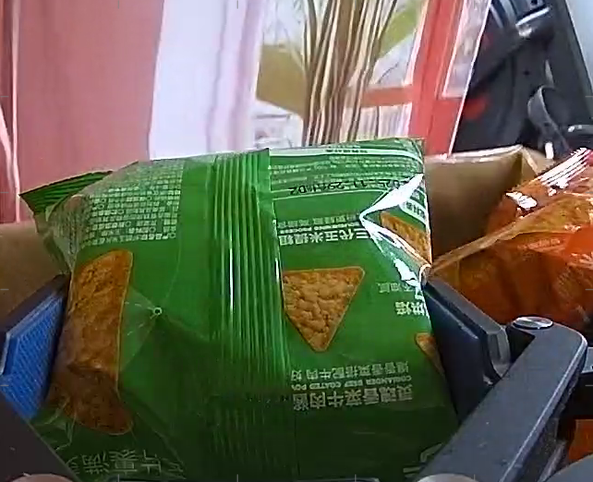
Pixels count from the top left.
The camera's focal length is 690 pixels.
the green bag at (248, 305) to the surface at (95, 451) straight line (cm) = 4
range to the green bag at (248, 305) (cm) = 12
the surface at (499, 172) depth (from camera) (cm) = 34
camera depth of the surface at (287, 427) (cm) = 12
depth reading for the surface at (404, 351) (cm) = 12
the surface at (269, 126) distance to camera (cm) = 58
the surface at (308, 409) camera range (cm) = 12
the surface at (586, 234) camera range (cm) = 19
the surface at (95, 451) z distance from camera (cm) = 12
